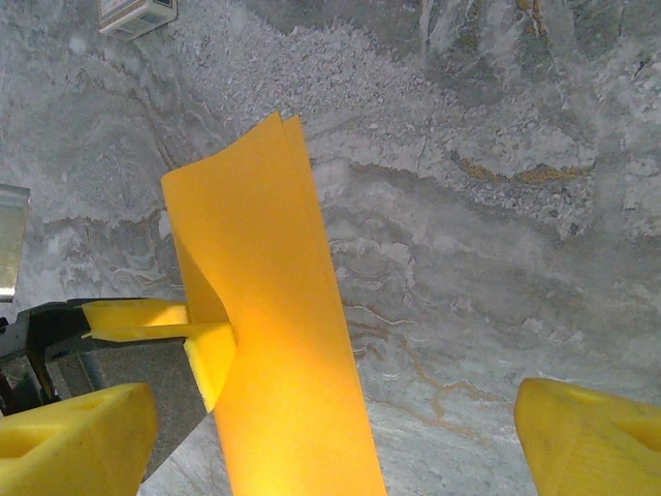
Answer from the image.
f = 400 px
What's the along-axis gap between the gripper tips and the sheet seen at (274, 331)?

about 88 millimeters

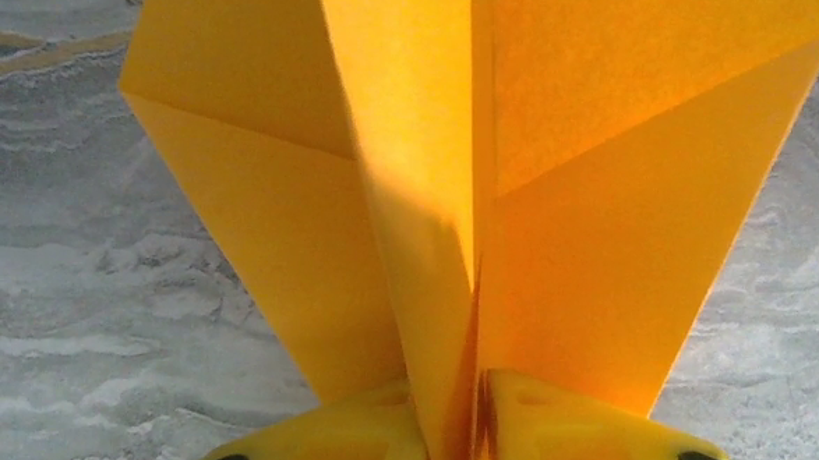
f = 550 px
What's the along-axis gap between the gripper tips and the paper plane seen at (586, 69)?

about 10 millimeters

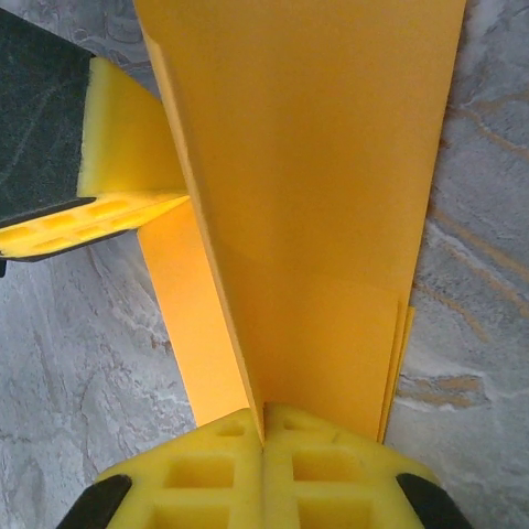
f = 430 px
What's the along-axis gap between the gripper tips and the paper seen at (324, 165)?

about 18 millimeters

